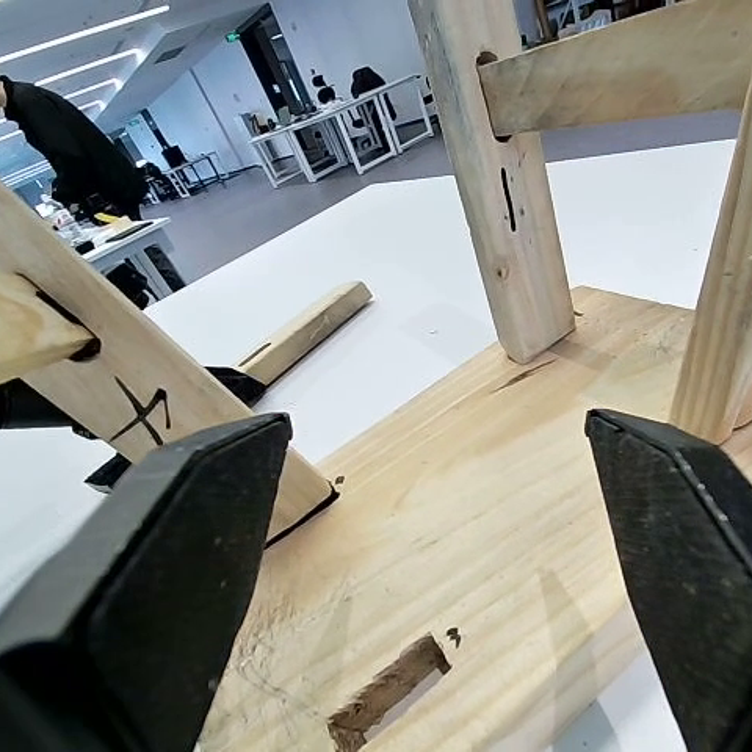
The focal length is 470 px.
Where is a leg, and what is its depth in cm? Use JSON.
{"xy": [500, 176], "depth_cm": 19.0}
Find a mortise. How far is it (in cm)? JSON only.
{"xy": [420, 658], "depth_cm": 13.6}
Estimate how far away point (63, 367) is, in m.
0.156
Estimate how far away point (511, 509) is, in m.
0.161
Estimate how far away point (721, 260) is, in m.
0.121
